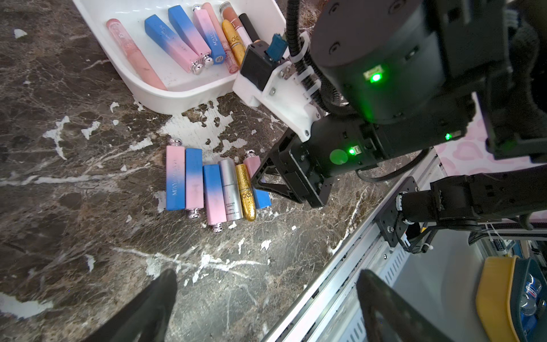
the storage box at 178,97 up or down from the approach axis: up
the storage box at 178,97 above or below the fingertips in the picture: above
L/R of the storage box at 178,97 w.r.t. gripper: left
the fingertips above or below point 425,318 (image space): above
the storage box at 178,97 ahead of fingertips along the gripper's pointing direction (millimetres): 141
